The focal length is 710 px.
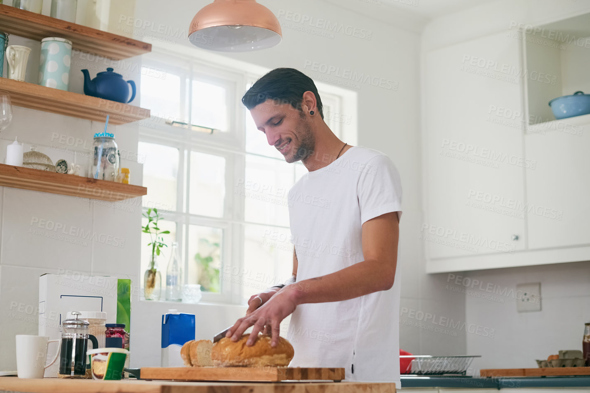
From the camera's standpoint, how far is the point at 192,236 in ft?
10.8

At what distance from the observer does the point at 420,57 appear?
421cm

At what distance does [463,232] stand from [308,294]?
8.41 ft

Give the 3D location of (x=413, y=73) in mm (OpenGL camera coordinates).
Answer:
(696, 719, -4167)

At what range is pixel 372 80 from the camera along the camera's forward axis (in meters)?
3.95

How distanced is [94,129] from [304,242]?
1306 mm

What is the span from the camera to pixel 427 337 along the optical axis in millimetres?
3883

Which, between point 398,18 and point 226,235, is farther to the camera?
point 398,18

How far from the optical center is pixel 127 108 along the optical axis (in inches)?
106

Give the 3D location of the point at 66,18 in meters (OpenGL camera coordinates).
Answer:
(-0.84, 0.65, -2.60)

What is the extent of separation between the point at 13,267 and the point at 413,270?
7.20 ft

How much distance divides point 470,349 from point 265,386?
3.18 metres

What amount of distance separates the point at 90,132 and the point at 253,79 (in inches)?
43.0

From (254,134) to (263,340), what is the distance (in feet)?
7.57

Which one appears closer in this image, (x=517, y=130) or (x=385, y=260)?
(x=385, y=260)

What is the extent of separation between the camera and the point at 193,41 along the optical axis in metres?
2.42

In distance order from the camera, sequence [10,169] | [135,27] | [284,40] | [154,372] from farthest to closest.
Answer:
[284,40], [135,27], [10,169], [154,372]

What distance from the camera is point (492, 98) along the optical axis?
3781mm

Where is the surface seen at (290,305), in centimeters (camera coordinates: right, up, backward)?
(-1, -22, -140)

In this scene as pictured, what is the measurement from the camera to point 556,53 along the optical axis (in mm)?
3872

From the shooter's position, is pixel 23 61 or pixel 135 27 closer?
pixel 23 61

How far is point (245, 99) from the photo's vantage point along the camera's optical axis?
1.85 metres

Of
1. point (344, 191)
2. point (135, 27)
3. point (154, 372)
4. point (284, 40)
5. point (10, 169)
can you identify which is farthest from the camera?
point (284, 40)
